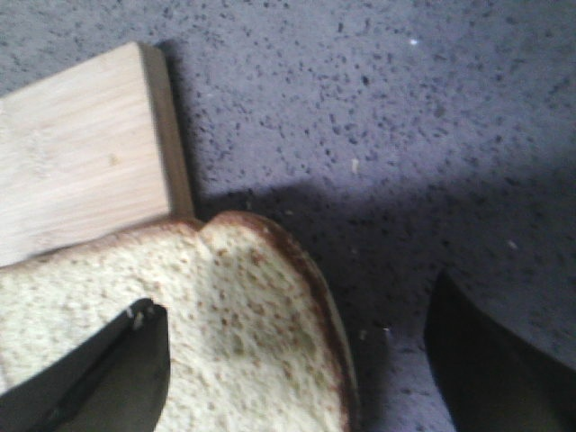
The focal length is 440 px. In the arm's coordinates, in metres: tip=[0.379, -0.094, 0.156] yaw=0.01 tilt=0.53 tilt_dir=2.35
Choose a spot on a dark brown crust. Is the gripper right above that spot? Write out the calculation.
Dark brown crust: at (323, 304)
Where the gripper would land: (322, 310)
Offset right in the picture ≈ 0.000 m
Offset up in the picture ≈ 0.002 m
Picture right, in the arm's axes = (cos(yaw), sin(yaw)) = (cos(0.01), sin(0.01)) = (1.000, 0.010)
Picture up, in the arm's axes = (-sin(yaw), cos(yaw)) = (-0.010, 1.000)
Move = offset right × picture right + offset up × picture up = 0.000 × (1.000, 0.010) + 0.002 × (-0.010, 1.000) = (0.000, 0.002) m
Target = tip + move = (0.379, -0.094) + (0.000, 0.002) = (0.379, -0.092) m
Length of the move = √(0.000² + 0.002²) = 0.002 m
Lined up (within 0.02 m)? 0.002 < 0.02, so yes
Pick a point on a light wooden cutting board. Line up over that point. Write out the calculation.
Light wooden cutting board: at (77, 153)
Where the gripper would land: (322, 310)
Offset right in the picture ≈ -0.108 m
Offset up in the picture ≈ 0.058 m
Picture right, in the arm's axes = (cos(yaw), sin(yaw)) = (cos(0.01), sin(0.01)) = (1.000, 0.010)
Picture up, in the arm's axes = (-sin(yaw), cos(yaw)) = (-0.010, 1.000)
Move = offset right × picture right + offset up × picture up = -0.108 × (1.000, 0.010) + 0.058 × (-0.010, 1.000) = (-0.109, 0.057) m
Target = tip + move = (0.379, -0.094) + (-0.109, 0.057) = (0.270, -0.037) m
Length of the move = √((-0.109)² + 0.057²) = 0.123 m
Lined up before the move (within 0.02 m)? 0.123 ≥ 0.02, so no
